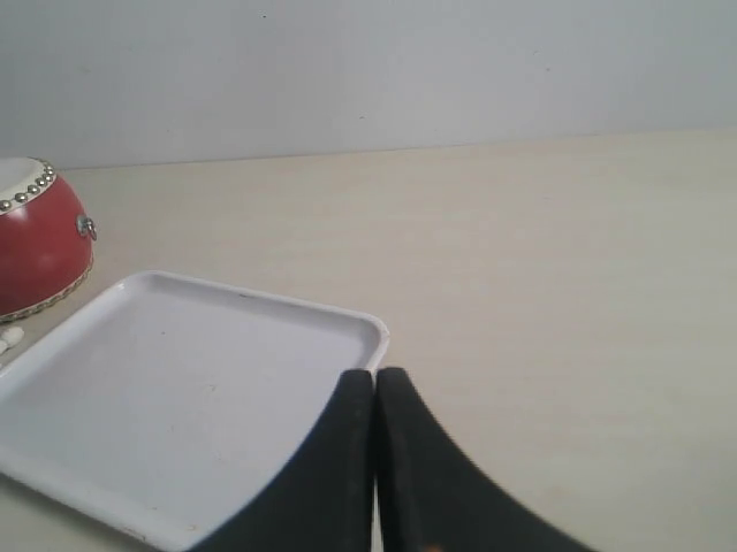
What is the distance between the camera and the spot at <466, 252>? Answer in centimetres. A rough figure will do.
About 49 centimetres.
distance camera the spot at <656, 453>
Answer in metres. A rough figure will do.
About 0.31 metres.
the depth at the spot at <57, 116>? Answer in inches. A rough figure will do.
About 29 inches.
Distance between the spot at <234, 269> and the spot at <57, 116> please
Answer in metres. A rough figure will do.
About 0.40 metres.
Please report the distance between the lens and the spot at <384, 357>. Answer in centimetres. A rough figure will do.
About 39 centimetres.
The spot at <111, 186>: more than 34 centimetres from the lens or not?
Yes.
